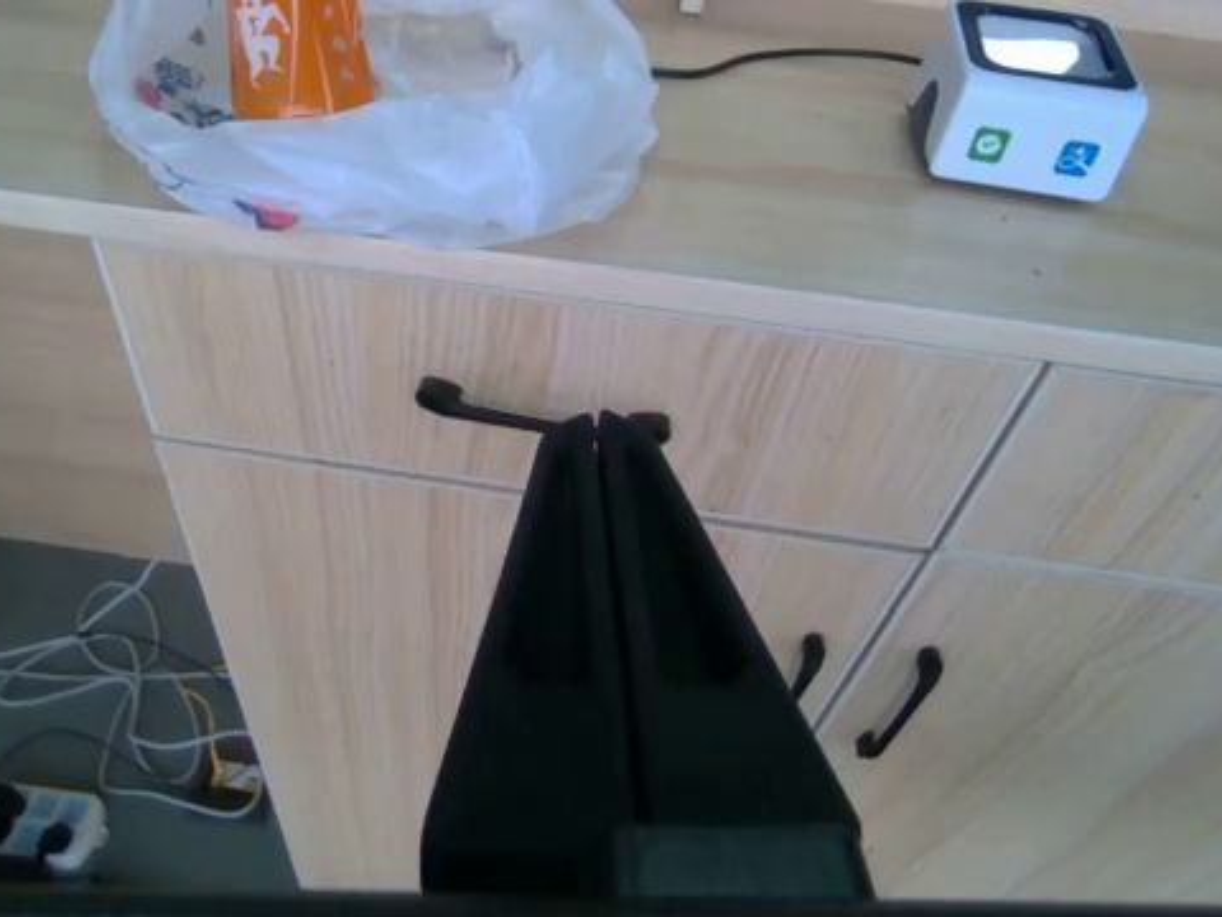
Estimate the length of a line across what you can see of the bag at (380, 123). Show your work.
Real span ~ 22.7 cm
Edge pixels: (108, 123), (653, 123)
Span in the image = 653 - 108 = 545 px
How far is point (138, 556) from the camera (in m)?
1.39
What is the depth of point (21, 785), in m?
1.13
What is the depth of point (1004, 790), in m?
0.65
